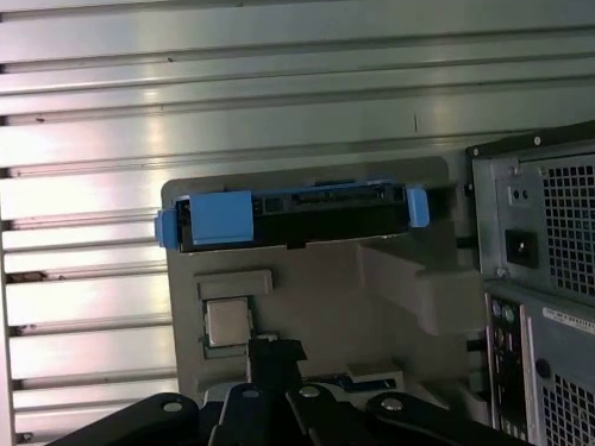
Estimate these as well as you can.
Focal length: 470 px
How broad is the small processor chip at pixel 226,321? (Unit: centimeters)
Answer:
3.3
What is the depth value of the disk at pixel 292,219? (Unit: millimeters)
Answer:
204
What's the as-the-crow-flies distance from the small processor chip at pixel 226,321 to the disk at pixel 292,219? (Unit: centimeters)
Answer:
16.3
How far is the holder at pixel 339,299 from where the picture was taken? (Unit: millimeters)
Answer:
350
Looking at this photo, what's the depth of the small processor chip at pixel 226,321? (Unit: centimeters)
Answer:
33.9
